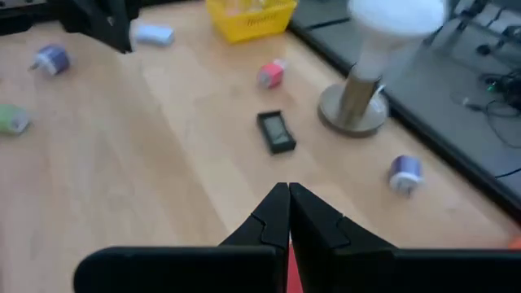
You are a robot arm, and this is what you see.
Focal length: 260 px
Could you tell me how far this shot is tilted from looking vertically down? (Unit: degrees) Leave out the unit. 39
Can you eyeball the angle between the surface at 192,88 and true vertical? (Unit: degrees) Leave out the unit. 90
